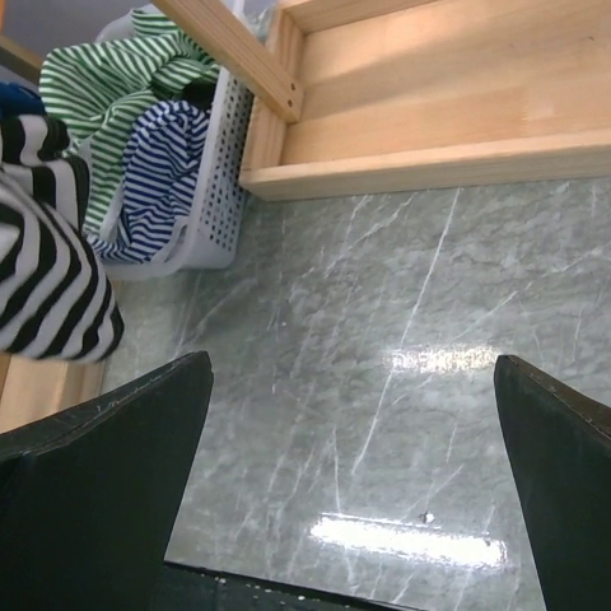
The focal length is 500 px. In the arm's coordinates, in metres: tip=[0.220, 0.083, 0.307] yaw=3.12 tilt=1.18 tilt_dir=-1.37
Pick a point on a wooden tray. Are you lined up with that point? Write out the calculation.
Wooden tray: at (421, 94)
Going straight down, the gripper lands at: (536, 406)
Offset right in the image ≈ -0.091 m
Offset up in the image ≈ 0.321 m
Image right, in the arm's axes = (cos(yaw), sin(yaw)) = (cos(3.12), sin(3.12)) = (-1.000, 0.022)
Image up, in the arm's axes = (-sin(yaw), cos(yaw)) = (-0.022, -1.000)
Move = offset right × image right + offset up × image up = -0.091 × (-1.000, 0.022) + 0.321 × (-0.022, -1.000) = (0.084, -0.323) m
Target = tip + move = (0.220, 0.083) + (0.084, -0.323) = (0.304, -0.240) m
Distance to move = √(0.084² + (-0.323)²) = 0.334 m
Lined up (within 0.02 m)? 0.334 ≥ 0.02, so no
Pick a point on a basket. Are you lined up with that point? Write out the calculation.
Basket: at (206, 245)
Going straight down, the gripper lands at: (536, 406)
Offset right in the image ≈ -0.307 m
Offset up in the image ≈ 0.167 m
Image right, in the arm's axes = (cos(yaw), sin(yaw)) = (cos(3.12), sin(3.12)) = (-1.000, 0.022)
Image up, in the arm's axes = (-sin(yaw), cos(yaw)) = (-0.022, -1.000)
Move = offset right × image right + offset up × image up = -0.307 × (-1.000, 0.022) + 0.167 × (-0.022, -1.000) = (0.303, -0.174) m
Target = tip + move = (0.220, 0.083) + (0.303, -0.174) = (0.523, -0.091) m
Distance to move = √(0.303² + (-0.174)²) = 0.349 m
Lined up (within 0.02 m)? 0.349 ≥ 0.02, so no
